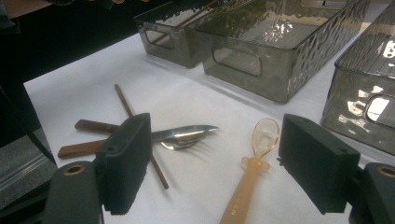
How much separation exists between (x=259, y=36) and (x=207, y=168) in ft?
1.01

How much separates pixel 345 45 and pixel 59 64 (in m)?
1.25

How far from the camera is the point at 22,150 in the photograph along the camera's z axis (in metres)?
1.26

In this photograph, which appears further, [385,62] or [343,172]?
[385,62]

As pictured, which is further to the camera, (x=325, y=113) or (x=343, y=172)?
(x=325, y=113)

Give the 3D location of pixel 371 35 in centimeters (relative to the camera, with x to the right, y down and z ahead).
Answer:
(20.2, -9.0, 23.2)

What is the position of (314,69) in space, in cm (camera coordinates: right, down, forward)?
(16.3, -6.0, 27.8)

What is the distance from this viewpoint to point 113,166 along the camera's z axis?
6.6 centimetres

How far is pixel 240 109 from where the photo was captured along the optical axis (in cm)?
26.8

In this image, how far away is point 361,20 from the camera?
0.33m

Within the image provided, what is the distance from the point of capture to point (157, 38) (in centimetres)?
38.5

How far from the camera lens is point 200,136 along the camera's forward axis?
242 mm

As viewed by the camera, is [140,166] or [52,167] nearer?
[140,166]

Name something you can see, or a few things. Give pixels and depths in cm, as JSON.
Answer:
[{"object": "amber spoon", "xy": [252, 168], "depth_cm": 19.6}]

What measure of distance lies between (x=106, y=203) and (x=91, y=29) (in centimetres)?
120.9

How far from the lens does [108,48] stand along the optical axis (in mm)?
510

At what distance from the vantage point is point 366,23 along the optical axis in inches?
15.03

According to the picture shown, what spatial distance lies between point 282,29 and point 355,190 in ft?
1.38
